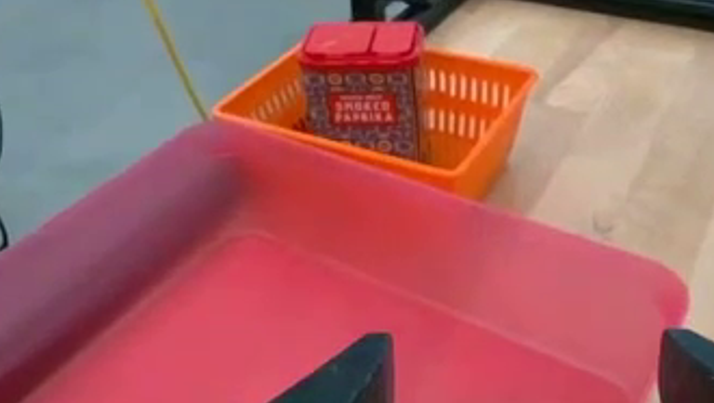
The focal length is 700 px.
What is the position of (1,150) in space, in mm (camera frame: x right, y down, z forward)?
(-981, -139, 2115)

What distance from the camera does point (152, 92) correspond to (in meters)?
2.288

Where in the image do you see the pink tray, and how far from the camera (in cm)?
[258, 313], 35.0 cm

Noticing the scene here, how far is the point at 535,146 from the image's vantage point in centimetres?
43.1

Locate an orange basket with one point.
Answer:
(494, 100)

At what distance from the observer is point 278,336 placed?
33.7 centimetres

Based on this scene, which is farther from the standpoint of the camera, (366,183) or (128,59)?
(128,59)

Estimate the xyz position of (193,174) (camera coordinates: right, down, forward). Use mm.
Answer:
(-82, -13, 374)

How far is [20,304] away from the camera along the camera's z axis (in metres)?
0.315

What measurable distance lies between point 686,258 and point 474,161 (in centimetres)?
12.2

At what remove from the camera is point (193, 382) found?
1.059 ft

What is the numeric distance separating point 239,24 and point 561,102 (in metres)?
2.289

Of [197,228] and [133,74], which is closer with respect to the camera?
[197,228]

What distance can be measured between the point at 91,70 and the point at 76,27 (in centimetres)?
39.3

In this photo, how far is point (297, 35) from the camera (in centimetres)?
250.7

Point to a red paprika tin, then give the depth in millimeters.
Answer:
(362,83), 383 millimeters

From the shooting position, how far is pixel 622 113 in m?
0.448

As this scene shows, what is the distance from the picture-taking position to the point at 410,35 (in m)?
0.382

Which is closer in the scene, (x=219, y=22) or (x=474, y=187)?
(x=474, y=187)

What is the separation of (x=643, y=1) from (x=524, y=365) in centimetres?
37.3
